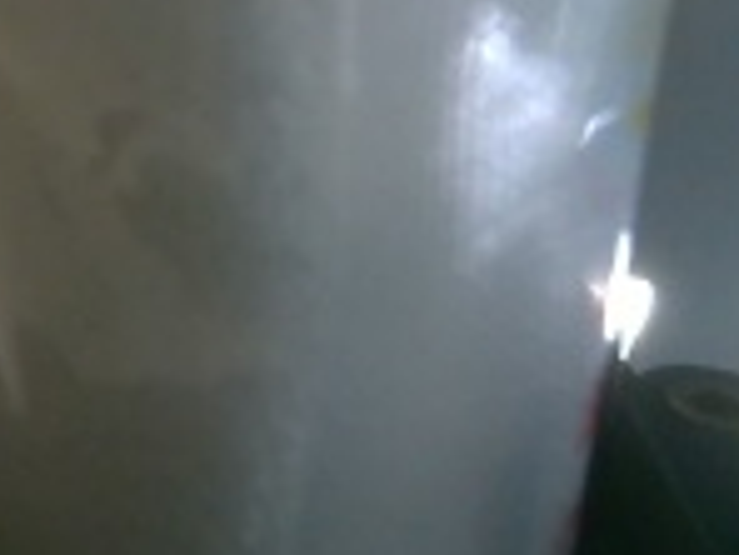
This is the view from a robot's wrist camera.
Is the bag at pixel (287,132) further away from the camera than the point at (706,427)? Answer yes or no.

no

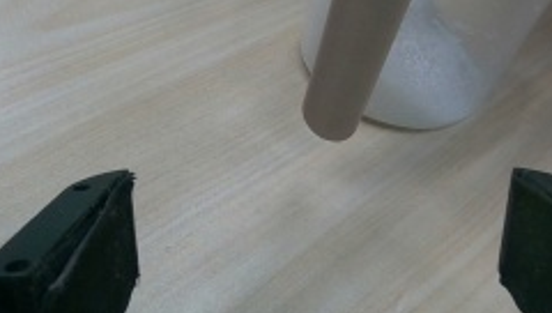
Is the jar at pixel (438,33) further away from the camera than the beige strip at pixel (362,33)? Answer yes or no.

yes

